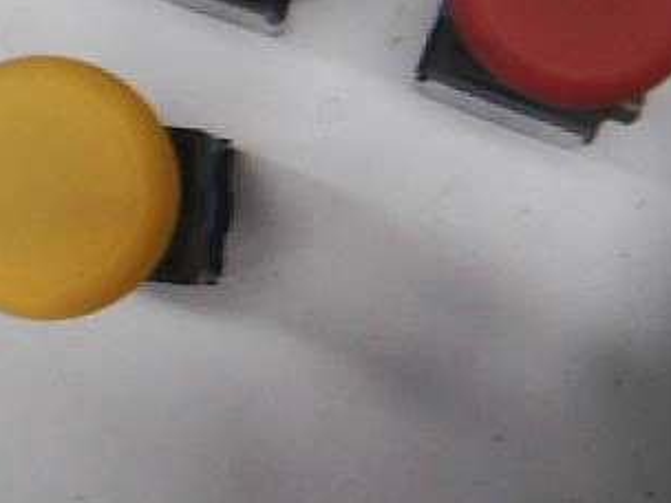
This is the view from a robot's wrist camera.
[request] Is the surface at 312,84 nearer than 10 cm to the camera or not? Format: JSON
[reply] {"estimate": false}
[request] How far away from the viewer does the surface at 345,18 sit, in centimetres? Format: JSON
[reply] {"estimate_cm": 23}
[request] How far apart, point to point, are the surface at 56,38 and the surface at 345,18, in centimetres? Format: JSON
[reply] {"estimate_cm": 6}
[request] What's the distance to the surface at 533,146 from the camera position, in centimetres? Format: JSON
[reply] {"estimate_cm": 23}
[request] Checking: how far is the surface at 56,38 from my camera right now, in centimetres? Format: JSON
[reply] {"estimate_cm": 23}
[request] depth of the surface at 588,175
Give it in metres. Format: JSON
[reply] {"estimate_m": 0.23}
